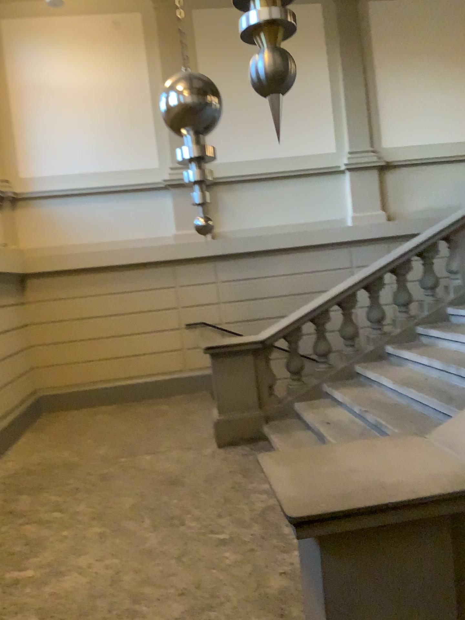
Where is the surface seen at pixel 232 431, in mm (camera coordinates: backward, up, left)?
(-4832, -1195, -10)

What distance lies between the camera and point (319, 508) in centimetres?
137

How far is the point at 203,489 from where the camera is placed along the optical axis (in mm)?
3910

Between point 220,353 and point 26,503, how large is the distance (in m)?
2.05

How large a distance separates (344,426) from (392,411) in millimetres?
426

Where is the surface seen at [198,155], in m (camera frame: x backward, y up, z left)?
(-4.73, 1.36, 0.30)

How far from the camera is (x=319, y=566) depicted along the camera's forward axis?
1.48m

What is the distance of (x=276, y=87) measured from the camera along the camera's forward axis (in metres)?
1.60

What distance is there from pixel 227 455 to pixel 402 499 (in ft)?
10.9

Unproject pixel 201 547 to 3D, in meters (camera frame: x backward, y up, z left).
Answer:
(-3.07, -1.45, 0.18)

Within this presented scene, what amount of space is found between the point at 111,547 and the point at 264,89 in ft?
9.23

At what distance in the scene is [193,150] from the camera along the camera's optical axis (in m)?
4.71

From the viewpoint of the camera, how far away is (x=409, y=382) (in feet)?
14.0

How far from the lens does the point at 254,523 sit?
3.29 m

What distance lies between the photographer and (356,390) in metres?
4.84

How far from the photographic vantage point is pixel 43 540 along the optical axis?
11.0 ft

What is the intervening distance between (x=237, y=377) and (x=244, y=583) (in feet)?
7.85

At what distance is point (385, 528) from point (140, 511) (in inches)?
101
